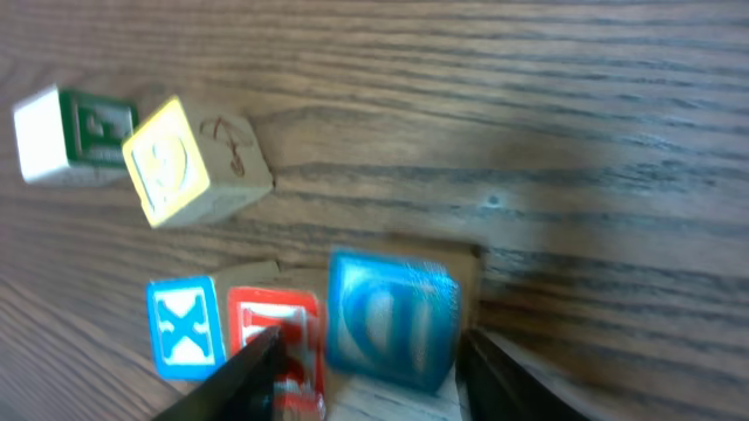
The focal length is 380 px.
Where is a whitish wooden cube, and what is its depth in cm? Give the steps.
Position in the image: (191, 151)
Edge pixels: (135, 183), (254, 135)
Apparent size = √((254 - 135)² + (183 - 135)²) = 128 px
Actual size ≈ 4.1 cm
Distance from the camera = focal length × actual size / apparent size = 380 × 4.1 / 128 = 12.2 cm
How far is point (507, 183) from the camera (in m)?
0.106
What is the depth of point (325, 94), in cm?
12.7
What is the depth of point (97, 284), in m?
0.181
